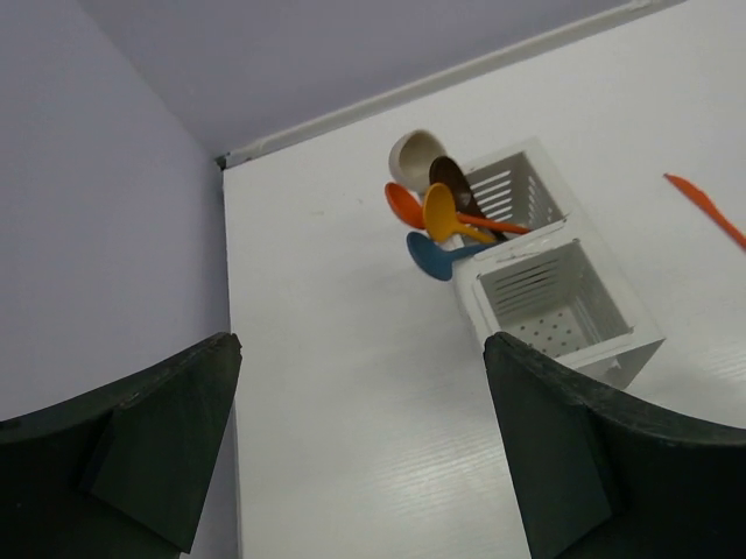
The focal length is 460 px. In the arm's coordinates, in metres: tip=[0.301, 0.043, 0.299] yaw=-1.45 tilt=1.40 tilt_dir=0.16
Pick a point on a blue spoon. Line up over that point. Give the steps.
Blue spoon: pixel (436, 261)
Where the gripper would land: (462, 461)
Error right in the picture ~ 0.012 m (measured in the arm's xy plane; from this camera angle, the point appears left of the landing spot)
Error up in the picture ~ 0.105 m
Picture right, in the arm's axes = (cos(yaw), sin(yaw)) = (cos(-1.45), sin(-1.45)) = (0.121, -0.993)
Picture up, in the arm's axes = (-sin(yaw), cos(yaw)) = (0.993, 0.121)
Move = error right * picture right + error up * picture up = 0.012 * (0.121, -0.993) + 0.105 * (0.993, 0.121) = (0.106, 0.001) m
Goal = tip + move = (0.301, 0.043) + (0.106, 0.001) = (0.407, 0.044) m
Length of the move = sqrt(0.106**2 + 0.001**2) = 0.106 m
Lined up before the move (within 0.02 m)? 0.106 >= 0.02, so no
